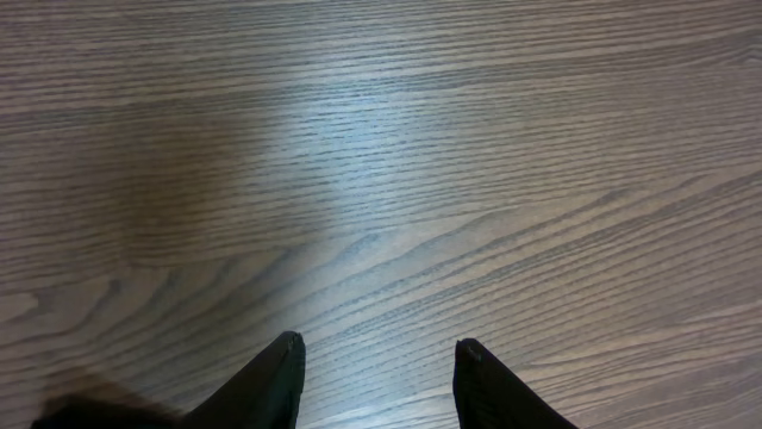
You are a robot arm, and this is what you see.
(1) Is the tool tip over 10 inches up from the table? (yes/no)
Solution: no
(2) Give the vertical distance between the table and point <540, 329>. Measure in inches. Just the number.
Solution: 0.0
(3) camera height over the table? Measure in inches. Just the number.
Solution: 9.0
